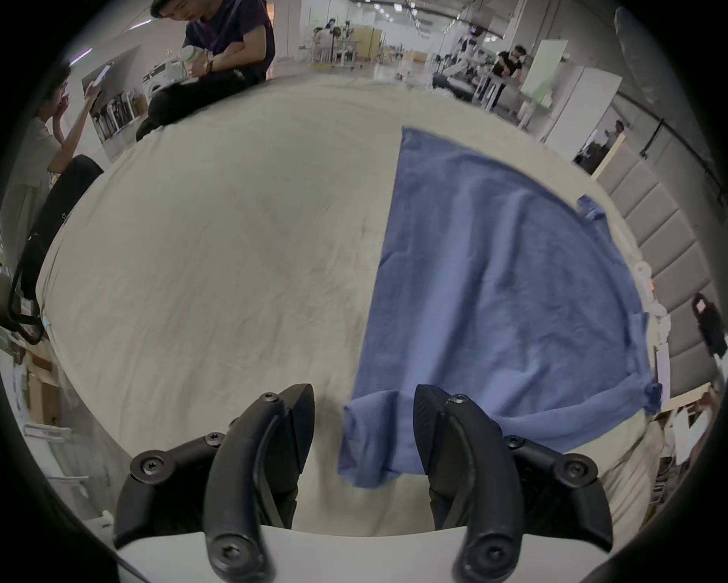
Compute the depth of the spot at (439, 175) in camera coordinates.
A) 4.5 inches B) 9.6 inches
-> B
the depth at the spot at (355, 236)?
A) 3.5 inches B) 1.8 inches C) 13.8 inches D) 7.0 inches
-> D
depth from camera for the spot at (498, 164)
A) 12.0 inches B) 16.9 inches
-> A
